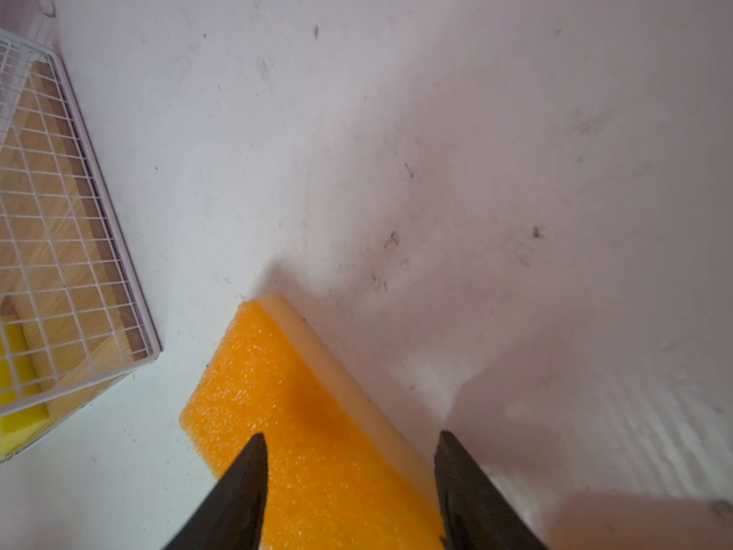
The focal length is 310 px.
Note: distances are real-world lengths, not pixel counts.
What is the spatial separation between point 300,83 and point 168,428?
0.185 m

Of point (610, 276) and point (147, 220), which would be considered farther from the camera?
point (147, 220)

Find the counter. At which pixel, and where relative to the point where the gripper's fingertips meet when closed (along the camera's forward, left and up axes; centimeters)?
(495, 166), offset (-0.6, -4.3, 7.9)

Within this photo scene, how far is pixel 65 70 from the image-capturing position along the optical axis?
183 millimetres

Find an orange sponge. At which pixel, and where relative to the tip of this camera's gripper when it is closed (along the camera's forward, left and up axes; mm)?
(276,395), offset (12, 24, 11)

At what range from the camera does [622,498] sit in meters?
0.085

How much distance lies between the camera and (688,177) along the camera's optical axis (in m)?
0.073

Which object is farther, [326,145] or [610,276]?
[326,145]

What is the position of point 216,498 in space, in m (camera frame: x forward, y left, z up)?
(0.067, 0.034, -0.047)

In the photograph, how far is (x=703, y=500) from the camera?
3.09 inches

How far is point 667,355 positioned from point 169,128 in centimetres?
19.9

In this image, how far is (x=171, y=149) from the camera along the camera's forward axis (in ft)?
0.476

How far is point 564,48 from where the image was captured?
80 millimetres

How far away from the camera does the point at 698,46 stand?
7.0cm

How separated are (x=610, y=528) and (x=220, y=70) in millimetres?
197

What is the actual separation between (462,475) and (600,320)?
0.166 feet

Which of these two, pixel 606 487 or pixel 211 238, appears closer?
pixel 606 487

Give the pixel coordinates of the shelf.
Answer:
(43,266)

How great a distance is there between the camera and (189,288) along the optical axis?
0.491ft

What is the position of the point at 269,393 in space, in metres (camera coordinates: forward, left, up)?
(0.107, 0.035, -0.039)
